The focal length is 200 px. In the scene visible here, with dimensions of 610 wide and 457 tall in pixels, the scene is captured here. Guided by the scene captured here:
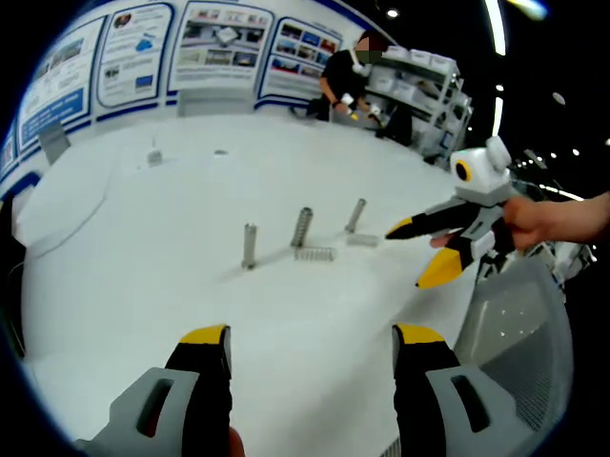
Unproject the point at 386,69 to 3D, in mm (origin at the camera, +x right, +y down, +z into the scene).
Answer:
(1341, -2812, 2417)

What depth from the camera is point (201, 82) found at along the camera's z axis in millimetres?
1345

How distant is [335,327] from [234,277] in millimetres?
117

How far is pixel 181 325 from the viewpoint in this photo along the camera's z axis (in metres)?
0.14

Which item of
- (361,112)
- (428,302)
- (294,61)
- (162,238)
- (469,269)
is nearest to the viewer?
(162,238)

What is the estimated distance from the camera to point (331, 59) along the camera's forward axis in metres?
1.08

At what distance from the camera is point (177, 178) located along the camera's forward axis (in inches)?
12.47

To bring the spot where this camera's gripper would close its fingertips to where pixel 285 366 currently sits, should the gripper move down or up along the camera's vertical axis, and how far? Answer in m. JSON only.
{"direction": "down", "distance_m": 0.056}

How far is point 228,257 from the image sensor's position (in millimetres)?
221

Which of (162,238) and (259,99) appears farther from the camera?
(259,99)

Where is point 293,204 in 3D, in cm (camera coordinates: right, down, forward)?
(-2.6, -4.8, 33.8)

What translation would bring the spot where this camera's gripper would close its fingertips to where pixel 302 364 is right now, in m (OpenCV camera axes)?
(-0.008, 0.057, 0.035)

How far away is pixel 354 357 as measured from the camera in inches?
6.46

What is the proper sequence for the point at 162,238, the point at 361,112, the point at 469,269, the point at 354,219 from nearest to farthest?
the point at 162,238 < the point at 354,219 < the point at 469,269 < the point at 361,112

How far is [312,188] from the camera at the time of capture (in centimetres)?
39.7

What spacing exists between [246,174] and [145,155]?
0.30 metres

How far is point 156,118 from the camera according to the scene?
129.8 cm

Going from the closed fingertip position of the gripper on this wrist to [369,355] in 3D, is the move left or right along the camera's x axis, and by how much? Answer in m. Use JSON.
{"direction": "right", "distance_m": 0.057}

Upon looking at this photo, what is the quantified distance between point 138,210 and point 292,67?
7.960ft

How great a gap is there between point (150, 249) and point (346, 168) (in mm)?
508

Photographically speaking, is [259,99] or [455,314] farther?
[259,99]

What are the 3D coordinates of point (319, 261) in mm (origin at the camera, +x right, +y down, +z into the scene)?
(15, 36, 253)

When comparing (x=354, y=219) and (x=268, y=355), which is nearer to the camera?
(x=268, y=355)

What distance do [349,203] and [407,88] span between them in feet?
8.21

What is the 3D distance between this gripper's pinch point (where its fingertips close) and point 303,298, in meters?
0.09

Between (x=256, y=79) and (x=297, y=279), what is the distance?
2299 mm

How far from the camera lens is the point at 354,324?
0.637 ft
